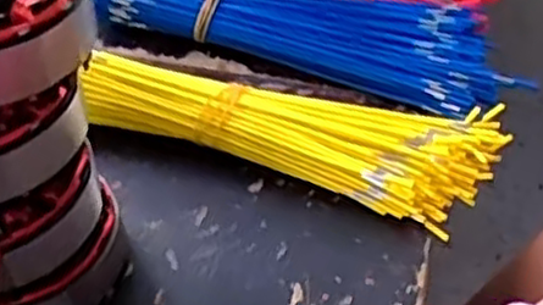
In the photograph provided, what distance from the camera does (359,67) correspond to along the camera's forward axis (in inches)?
18.79

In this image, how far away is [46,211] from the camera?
1.099 feet

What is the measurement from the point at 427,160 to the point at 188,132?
0.402 ft

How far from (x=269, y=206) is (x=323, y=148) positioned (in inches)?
1.58

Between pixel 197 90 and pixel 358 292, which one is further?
pixel 197 90

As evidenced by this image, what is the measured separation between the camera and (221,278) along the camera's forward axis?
1.295ft

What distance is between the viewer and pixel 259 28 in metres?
0.496

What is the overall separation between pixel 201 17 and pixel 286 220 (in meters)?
0.146

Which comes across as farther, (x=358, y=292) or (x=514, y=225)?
(x=514, y=225)

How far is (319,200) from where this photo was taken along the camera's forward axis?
1.393 ft

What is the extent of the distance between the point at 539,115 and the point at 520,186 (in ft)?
0.361

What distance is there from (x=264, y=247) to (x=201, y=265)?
30mm

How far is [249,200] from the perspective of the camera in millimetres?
428

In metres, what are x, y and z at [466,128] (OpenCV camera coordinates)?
(0.101, -0.012, 0.436)

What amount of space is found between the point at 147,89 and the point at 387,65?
0.132 m

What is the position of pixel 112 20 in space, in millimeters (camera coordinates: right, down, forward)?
(-92, -78, 513)

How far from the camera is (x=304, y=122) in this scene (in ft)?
1.414

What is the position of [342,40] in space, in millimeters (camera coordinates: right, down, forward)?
(41, -64, 487)

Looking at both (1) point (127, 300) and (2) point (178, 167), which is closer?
(1) point (127, 300)

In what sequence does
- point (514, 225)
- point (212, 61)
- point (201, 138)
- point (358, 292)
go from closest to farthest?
point (358, 292), point (201, 138), point (212, 61), point (514, 225)

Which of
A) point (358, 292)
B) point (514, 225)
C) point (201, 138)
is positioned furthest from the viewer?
point (514, 225)

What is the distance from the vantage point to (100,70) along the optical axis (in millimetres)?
456

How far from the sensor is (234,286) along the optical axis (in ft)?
1.283
